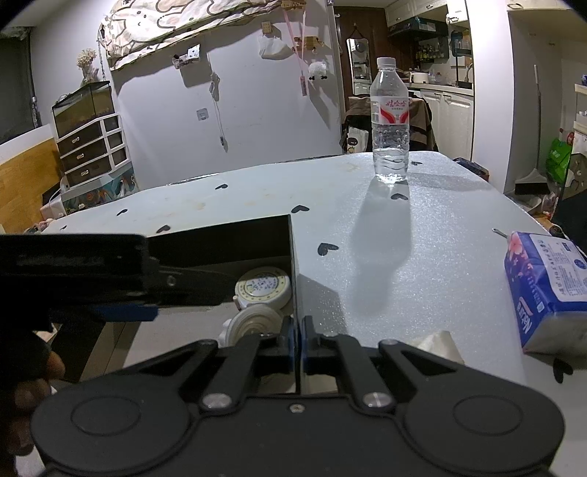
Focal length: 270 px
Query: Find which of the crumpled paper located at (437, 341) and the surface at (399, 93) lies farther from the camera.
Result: the surface at (399, 93)
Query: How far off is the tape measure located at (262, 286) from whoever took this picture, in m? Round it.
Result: 0.24 m
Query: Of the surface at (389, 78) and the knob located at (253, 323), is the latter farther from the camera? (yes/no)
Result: no
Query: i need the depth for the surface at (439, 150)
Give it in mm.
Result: 2064 mm
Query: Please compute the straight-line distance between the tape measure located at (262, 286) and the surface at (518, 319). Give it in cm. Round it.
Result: 24 cm
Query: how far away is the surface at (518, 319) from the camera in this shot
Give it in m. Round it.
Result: 0.18 m
